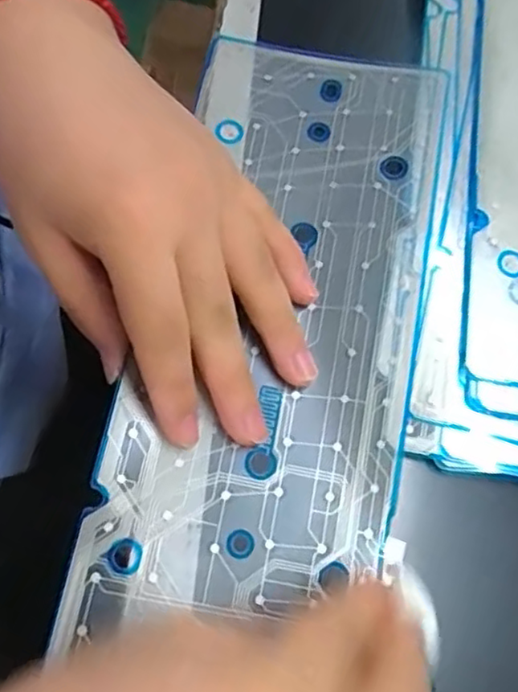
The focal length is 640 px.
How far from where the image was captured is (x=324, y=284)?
26.5 centimetres

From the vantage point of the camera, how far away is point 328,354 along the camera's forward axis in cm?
25.6

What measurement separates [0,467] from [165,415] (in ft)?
0.73

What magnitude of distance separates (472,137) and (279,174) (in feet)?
0.28

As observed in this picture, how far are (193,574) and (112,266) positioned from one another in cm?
10.9

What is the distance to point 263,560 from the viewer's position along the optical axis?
227mm

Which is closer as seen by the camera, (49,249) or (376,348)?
(49,249)

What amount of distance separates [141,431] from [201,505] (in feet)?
0.11

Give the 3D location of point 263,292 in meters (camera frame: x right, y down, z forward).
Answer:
(0.002, -0.020, 0.241)

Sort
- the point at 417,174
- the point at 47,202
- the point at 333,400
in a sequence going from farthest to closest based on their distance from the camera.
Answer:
1. the point at 417,174
2. the point at 333,400
3. the point at 47,202

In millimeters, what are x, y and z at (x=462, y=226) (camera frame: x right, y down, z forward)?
(85, -50, 269)

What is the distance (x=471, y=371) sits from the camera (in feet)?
0.80

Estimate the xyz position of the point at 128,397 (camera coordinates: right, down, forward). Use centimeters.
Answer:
(-4.8, 1.9, 23.8)

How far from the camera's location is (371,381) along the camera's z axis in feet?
0.82

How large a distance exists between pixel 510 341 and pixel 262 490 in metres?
0.11

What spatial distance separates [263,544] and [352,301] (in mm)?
101

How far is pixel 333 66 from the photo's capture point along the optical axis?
0.30 meters

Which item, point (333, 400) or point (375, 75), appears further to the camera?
point (375, 75)

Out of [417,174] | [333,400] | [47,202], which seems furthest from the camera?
[417,174]

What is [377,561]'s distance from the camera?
9.01 inches

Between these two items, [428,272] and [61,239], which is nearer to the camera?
[61,239]

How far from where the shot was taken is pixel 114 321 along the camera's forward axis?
0.24m

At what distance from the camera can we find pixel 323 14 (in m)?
0.36
